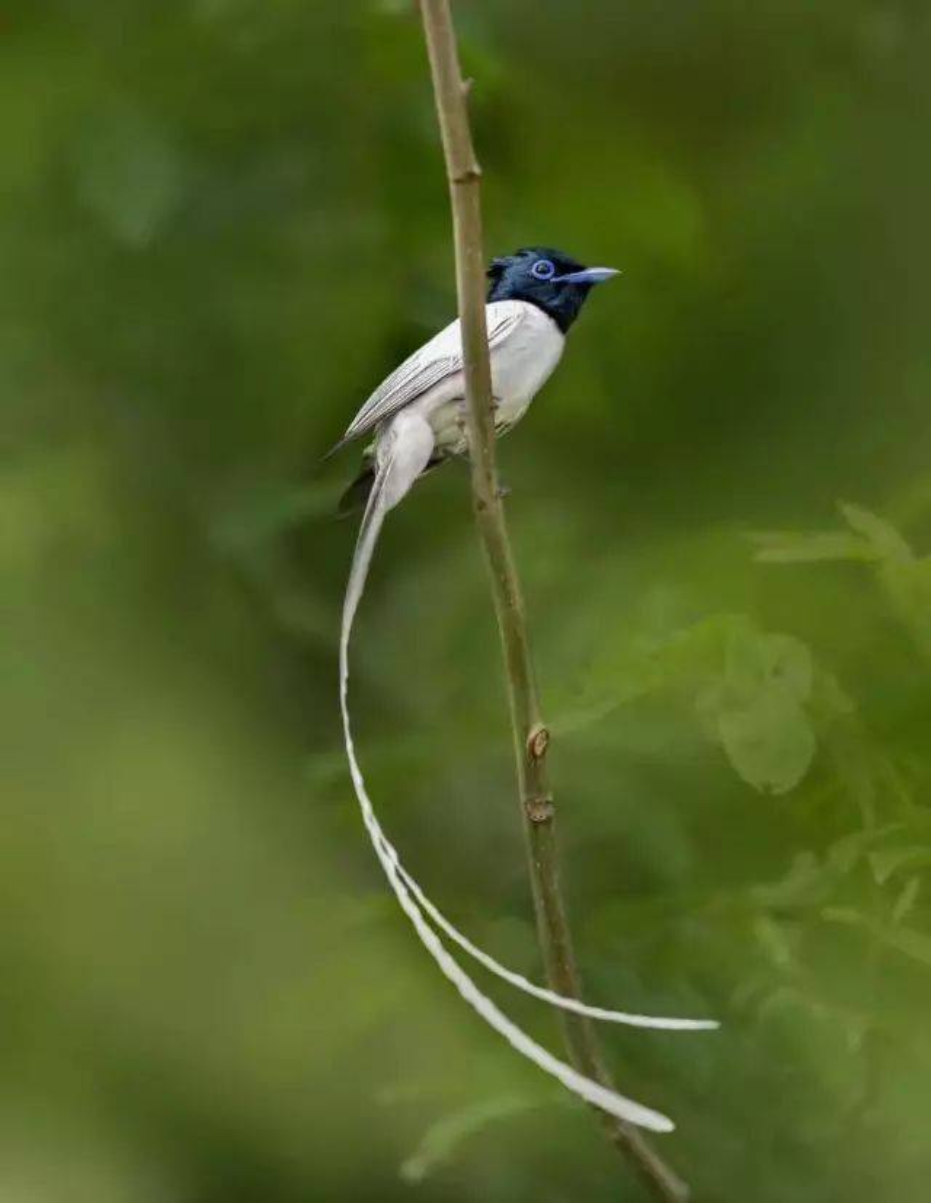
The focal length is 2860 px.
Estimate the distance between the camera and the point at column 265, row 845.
1.25 metres
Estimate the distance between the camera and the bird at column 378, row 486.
1.03 metres
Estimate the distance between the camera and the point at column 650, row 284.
1.22 metres
